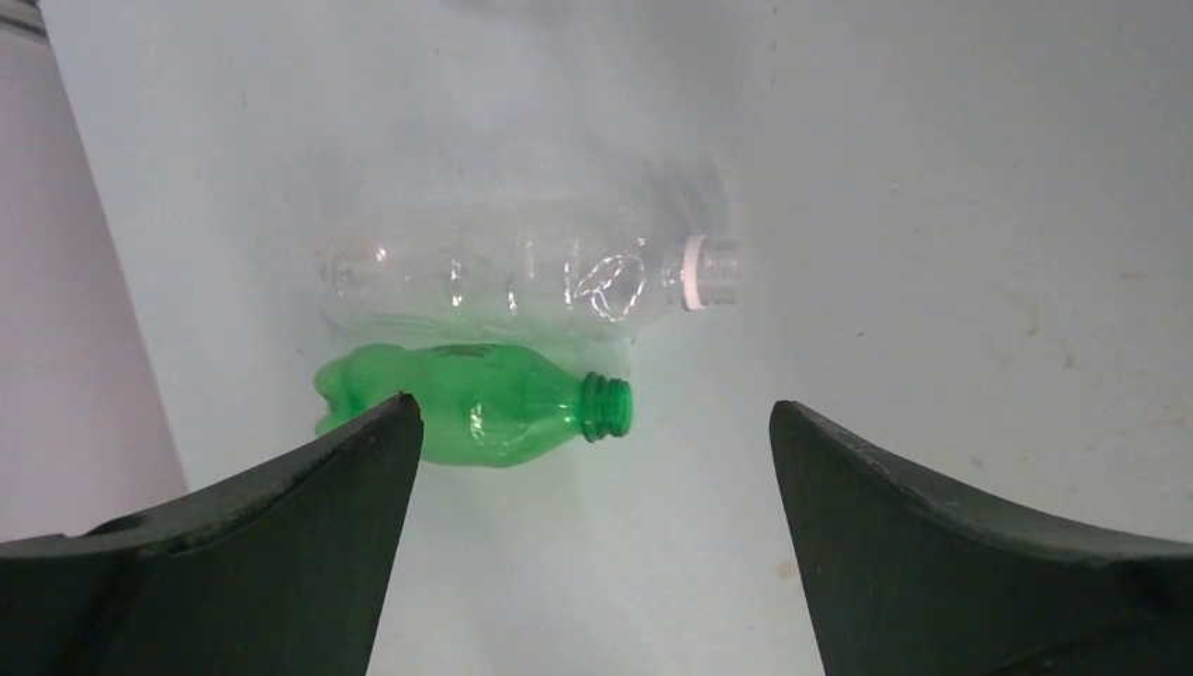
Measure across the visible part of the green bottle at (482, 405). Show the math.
Actual size ≈ 15.2 cm
Edges: (328, 404), (630, 407)
Size in pixels = sqrt((630 - 328)^2 + (407 - 404)^2) = 302 px
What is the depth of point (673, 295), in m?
0.253
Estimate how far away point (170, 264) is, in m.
0.424
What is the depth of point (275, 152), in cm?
38.1
